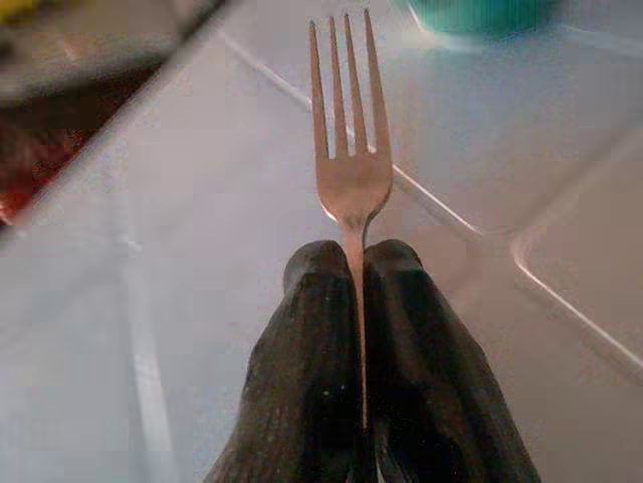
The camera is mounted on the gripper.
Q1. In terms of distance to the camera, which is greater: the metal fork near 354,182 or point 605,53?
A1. Between point 605,53 and the metal fork near 354,182, the one that lies farther from the camera is point 605,53.

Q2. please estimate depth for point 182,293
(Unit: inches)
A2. From the lens, point 182,293 is about 6 in away.

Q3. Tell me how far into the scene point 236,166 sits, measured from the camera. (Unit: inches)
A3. The distance from the camera to point 236,166 is 7 in.

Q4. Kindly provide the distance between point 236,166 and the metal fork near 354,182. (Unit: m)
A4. Straight-line distance, point 236,166 to the metal fork near 354,182: 0.08 m.

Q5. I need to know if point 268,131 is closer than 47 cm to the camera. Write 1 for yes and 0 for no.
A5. 1

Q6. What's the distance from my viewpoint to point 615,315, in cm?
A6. Point 615,315 lies at roughly 9 cm from the camera.

